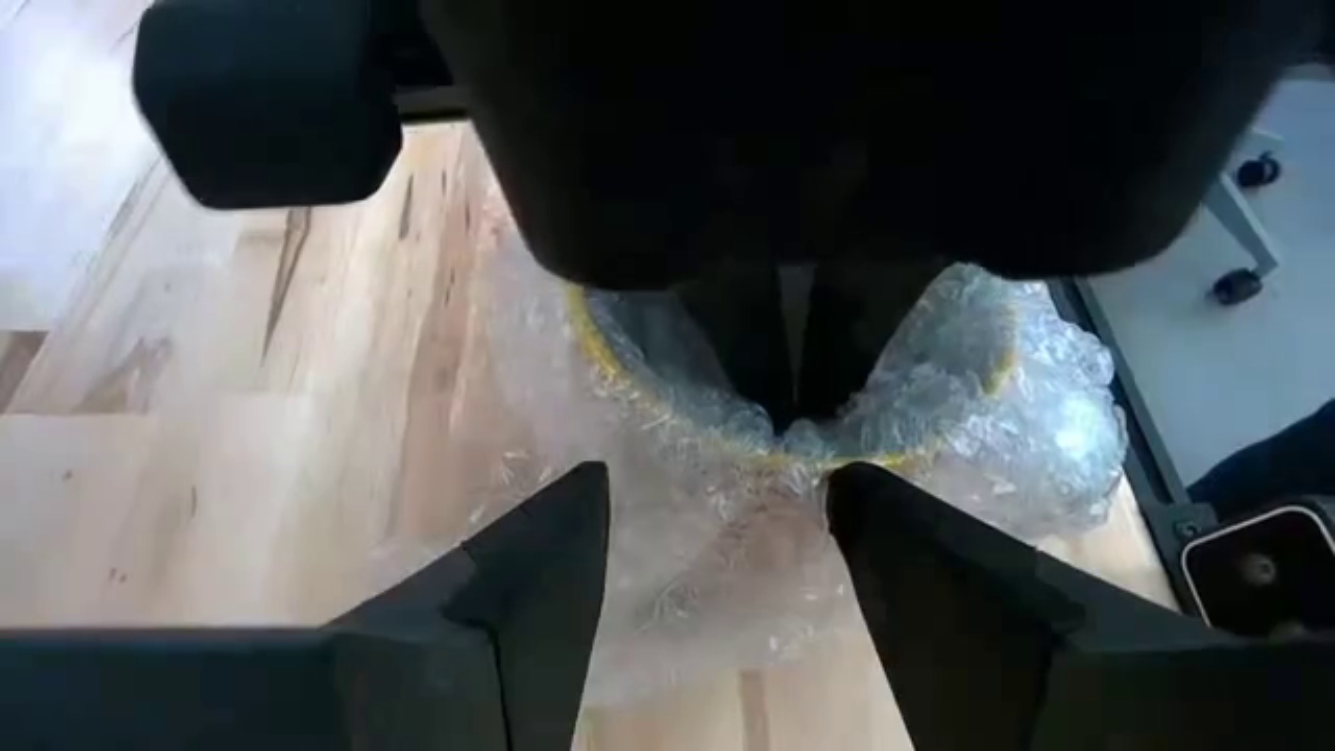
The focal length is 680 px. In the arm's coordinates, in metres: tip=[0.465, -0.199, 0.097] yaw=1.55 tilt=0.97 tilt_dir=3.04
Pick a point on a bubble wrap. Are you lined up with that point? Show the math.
Bubble wrap: pixel (985, 416)
Spot straight below the gripper: (735, 506)
Error right in the image ~ 0.041 m
Error up in the image ~ 0.013 m
Image right, in the arm's axes = (cos(yaw), sin(yaw)) = (cos(1.55), sin(1.55)) = (0.021, 1.000)
Image up, in the arm's axes = (-sin(yaw), cos(yaw)) = (-1.000, 0.021)
Move = error right * image right + error up * image up = 0.041 * (0.021, 1.000) + 0.013 * (-1.000, 0.021) = (-0.012, 0.041) m
Target = tip + move = (0.465, -0.199) + (-0.012, 0.041) = (0.453, -0.158) m
Distance to move = sqrt((-0.012)**2 + 0.041**2) = 0.043 m
Lined up (within 0.02 m)? 0.043 >= 0.02, so no
